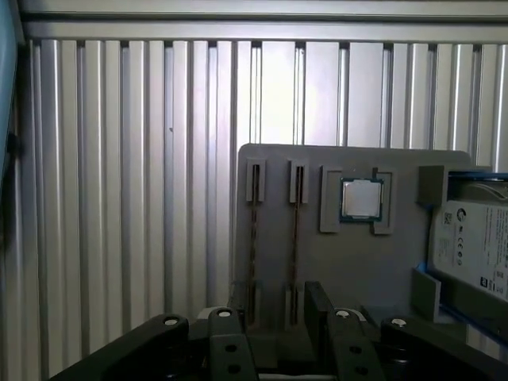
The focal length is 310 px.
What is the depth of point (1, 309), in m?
0.295
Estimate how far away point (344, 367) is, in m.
0.079
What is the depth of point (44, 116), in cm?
28.5
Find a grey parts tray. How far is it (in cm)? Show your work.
Pixel: (362, 261)
Opposite edges: (236, 236), (426, 242)
Size in pixels = sqrt((426 - 236)**2 + (242 - 236)**2) = 190 px
Actual size ~ 17.0 cm
Distance = focal length * actual size / size in pixels = 310 * 17.0 / 190 = 27.7 cm
